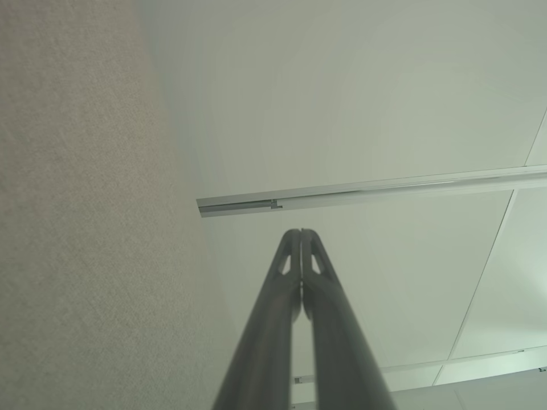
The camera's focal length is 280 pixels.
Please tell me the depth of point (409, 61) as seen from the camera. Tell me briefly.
Somewhere near 422 millimeters.

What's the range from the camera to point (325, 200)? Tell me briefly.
About 611 millimeters.

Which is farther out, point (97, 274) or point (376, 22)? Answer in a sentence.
That's point (376, 22).

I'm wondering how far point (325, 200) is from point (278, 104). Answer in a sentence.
I get 226 millimeters.

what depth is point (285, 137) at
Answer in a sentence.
It's about 535 millimeters away.

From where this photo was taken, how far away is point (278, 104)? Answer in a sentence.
It's roughly 504 millimeters from the lens.

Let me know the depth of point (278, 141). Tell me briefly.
Estimated at 542 millimeters.

